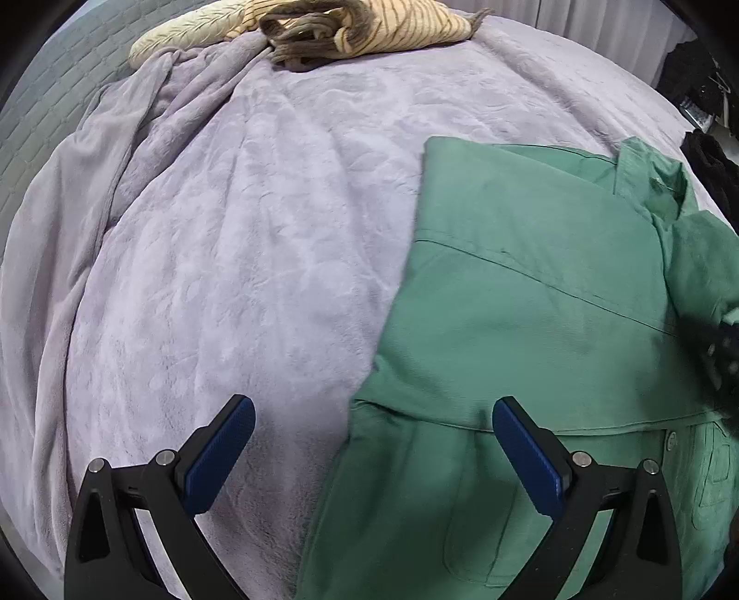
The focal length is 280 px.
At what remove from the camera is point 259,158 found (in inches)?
8.77

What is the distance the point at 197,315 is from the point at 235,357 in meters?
0.056

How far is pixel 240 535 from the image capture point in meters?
0.105

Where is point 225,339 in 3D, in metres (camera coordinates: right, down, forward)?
(-0.081, 0.014, 0.145)

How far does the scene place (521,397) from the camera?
0.124 m

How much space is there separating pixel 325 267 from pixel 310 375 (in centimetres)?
6.8

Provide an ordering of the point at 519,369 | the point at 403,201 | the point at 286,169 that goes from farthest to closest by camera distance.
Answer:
the point at 286,169 > the point at 403,201 > the point at 519,369

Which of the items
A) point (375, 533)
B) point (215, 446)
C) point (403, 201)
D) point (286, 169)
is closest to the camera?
point (215, 446)

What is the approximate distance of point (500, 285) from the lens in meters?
0.147

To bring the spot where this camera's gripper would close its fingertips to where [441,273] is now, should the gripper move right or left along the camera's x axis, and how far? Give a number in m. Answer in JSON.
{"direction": "right", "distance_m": 0.038}

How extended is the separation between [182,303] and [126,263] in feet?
0.339

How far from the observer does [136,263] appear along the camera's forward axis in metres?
0.192

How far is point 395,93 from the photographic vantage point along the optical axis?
0.847ft

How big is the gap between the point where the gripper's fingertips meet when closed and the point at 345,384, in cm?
1.7

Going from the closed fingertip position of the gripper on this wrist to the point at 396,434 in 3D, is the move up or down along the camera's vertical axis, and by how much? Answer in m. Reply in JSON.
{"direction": "down", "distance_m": 0.021}

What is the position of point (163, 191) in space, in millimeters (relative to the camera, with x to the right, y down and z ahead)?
(-223, -132, 228)

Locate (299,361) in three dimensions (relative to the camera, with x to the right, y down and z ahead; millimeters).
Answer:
(-38, 25, 146)

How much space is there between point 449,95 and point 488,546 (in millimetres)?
398

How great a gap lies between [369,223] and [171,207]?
0.665ft

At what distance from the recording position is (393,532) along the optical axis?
0.340 ft

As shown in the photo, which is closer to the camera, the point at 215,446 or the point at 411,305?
the point at 215,446

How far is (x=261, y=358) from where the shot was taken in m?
0.144

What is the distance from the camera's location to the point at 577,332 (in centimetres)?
13.5

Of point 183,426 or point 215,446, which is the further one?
point 183,426

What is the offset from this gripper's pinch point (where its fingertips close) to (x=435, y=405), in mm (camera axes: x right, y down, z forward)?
(30, 8, -5)

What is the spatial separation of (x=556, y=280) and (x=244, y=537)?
229 millimetres

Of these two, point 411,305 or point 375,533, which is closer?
point 375,533
